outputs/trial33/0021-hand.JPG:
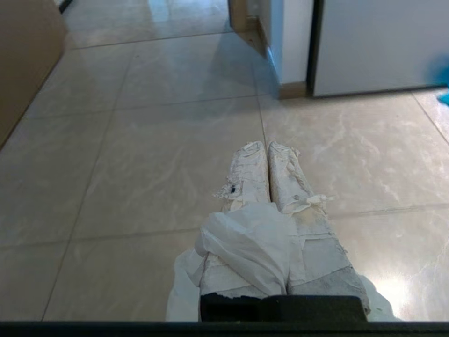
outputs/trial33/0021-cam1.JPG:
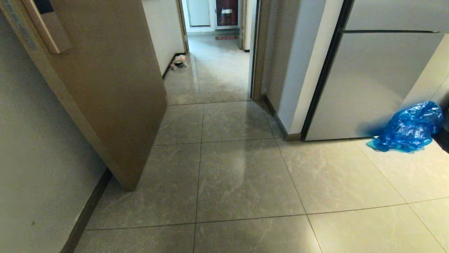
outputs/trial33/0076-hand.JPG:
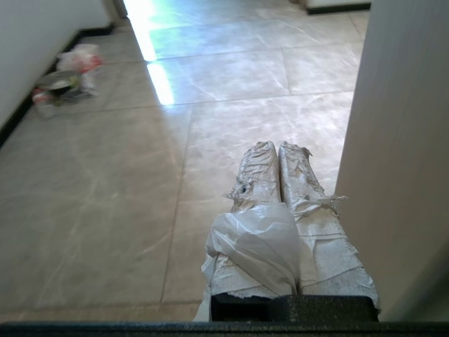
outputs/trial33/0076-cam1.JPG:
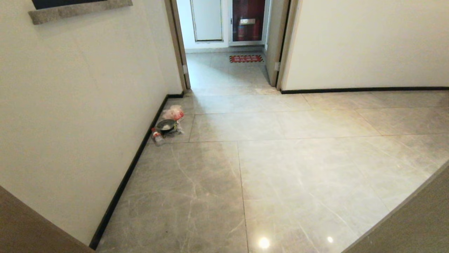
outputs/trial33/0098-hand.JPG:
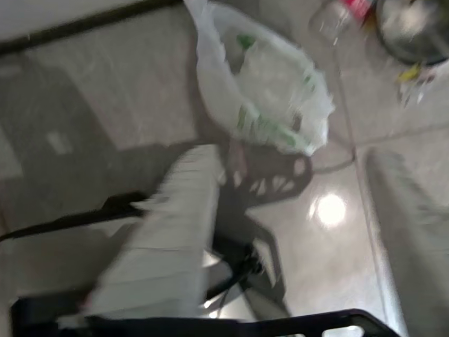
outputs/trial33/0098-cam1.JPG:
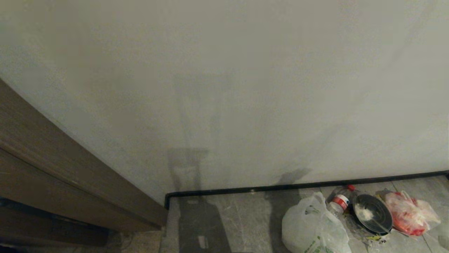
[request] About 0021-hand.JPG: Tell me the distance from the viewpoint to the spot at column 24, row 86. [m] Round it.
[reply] 1.4
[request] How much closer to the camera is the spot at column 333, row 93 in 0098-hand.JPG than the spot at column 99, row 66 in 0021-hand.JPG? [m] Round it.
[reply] 0.9
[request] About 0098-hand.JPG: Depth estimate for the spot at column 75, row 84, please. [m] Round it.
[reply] 0.8
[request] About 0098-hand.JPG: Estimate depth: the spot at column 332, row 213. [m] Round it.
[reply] 0.7
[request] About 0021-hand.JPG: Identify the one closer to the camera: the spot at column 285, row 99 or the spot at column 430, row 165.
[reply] spot at column 430, row 165
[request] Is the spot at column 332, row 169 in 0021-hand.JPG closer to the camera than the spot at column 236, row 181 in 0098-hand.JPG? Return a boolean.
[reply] False
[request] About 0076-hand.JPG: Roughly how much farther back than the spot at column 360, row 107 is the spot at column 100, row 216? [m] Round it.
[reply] 0.7
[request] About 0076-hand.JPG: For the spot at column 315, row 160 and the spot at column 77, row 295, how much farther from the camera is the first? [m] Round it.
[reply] 0.2
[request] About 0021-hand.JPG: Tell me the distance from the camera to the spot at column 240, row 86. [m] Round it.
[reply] 1.3
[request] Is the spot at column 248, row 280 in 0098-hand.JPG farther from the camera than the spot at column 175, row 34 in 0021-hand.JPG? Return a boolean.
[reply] False
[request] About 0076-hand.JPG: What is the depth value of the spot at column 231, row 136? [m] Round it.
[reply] 1.1
